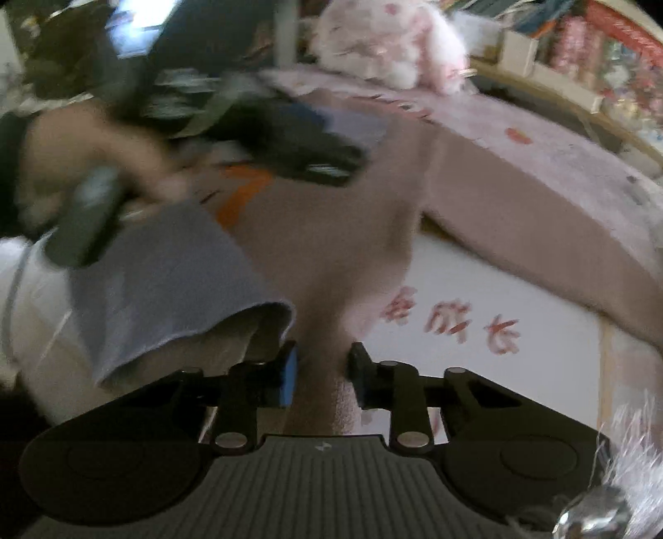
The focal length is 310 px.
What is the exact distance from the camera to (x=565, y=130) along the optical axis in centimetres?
31.5

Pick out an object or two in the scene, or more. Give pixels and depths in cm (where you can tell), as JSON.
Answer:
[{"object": "brown garment", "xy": [327, 257], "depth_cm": 17.7}, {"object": "lavender cloth", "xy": [166, 282]}]

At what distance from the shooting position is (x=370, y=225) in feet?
0.621

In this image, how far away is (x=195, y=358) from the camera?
0.488 feet

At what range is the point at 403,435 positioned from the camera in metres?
0.058

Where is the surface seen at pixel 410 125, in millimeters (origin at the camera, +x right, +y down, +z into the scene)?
(92, -154, 281)

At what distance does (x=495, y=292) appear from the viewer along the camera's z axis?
18.5cm

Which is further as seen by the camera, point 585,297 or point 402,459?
point 585,297

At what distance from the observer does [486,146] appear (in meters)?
0.280

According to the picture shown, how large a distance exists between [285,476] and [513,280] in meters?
0.204

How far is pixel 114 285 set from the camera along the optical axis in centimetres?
16.6

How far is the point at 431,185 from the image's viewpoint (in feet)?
0.746

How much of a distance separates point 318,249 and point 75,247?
13.7 cm

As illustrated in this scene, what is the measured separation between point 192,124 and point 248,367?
87mm

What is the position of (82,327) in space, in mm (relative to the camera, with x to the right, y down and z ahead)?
(-162, 35, 163)

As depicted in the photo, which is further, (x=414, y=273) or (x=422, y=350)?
(x=414, y=273)

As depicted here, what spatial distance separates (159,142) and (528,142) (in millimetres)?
384

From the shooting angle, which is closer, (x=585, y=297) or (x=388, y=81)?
(x=585, y=297)
